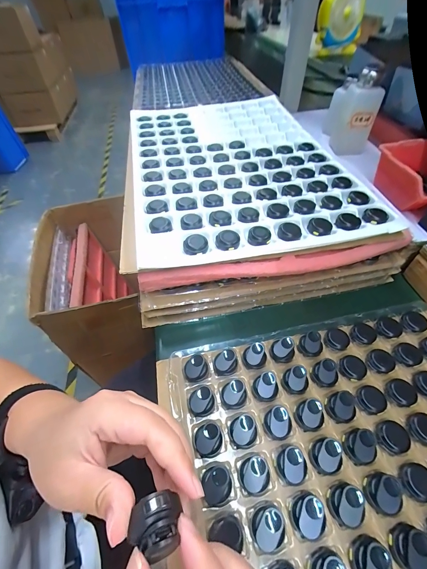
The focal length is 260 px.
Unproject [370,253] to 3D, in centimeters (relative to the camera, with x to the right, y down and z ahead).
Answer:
(20.8, -4.1, 34.4)

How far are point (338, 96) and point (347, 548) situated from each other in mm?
657

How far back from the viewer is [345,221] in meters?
0.348

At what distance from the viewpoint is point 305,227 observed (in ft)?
1.132

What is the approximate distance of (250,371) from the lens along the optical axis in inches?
11.96

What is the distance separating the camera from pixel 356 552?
0.205 m

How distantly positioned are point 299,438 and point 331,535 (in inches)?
2.82

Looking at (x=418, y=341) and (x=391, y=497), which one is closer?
(x=391, y=497)

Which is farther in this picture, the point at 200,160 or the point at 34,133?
the point at 34,133

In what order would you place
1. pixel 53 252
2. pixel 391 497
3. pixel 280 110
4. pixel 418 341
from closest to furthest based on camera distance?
pixel 391 497 < pixel 418 341 < pixel 280 110 < pixel 53 252

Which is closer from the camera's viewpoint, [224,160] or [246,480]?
[246,480]

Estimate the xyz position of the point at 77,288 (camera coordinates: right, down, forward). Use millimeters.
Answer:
(-340, 12, 642)

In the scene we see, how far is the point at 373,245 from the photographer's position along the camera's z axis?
1.122 feet

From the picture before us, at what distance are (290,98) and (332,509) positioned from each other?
751 mm

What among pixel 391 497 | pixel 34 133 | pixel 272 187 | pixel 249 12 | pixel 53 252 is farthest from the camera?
pixel 34 133

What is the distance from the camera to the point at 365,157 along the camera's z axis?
51.8 cm

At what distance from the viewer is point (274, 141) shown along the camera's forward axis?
49.7 centimetres

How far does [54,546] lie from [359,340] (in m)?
0.396

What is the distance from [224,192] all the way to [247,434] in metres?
0.324

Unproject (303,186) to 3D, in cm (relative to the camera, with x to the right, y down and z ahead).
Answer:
(13.9, -15.1, 40.2)

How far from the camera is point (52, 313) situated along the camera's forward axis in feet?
1.697

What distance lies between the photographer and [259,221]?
35.0 centimetres

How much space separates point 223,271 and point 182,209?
11.3 cm
